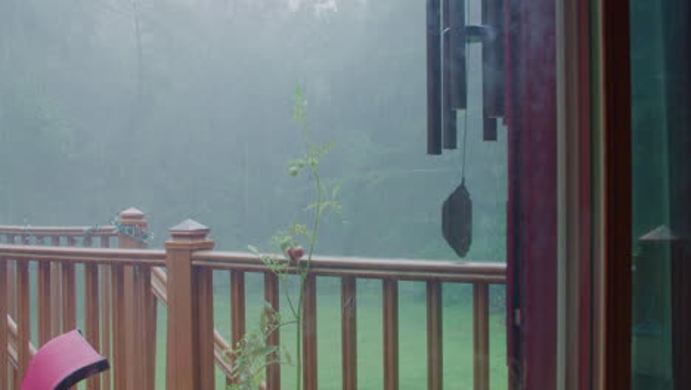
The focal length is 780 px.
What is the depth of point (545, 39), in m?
1.26
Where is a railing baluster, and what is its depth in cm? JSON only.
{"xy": [22, 316], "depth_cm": 260.9}
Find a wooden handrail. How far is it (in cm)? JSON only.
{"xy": [363, 266], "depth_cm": 195.7}
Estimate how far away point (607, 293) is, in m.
1.16
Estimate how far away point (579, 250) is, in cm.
120.1
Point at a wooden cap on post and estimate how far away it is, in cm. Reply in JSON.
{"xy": [189, 237], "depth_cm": 223.3}
